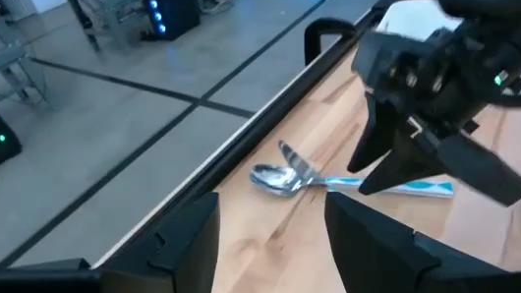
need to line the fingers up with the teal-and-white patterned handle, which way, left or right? right
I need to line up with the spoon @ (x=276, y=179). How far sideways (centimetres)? 2.4cm right
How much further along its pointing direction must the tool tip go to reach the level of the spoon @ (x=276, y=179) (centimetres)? approximately 22.0cm
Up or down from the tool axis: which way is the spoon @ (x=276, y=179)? down
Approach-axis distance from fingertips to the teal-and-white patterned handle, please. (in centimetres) approximately 18.2cm
